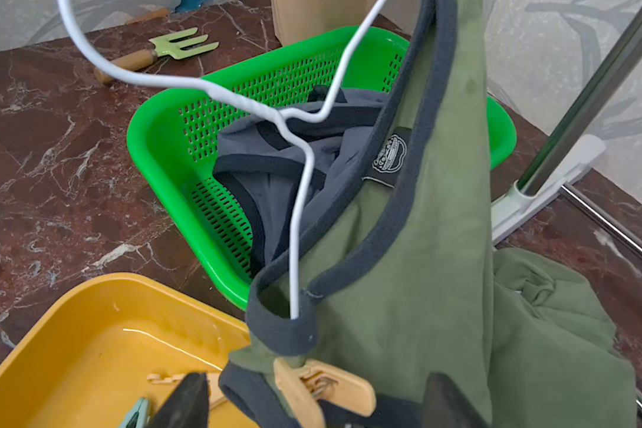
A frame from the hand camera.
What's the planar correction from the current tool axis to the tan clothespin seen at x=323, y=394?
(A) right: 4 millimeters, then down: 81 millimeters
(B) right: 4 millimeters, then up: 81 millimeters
(A)

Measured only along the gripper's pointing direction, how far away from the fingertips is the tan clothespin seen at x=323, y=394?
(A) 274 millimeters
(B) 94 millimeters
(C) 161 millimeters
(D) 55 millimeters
(D)

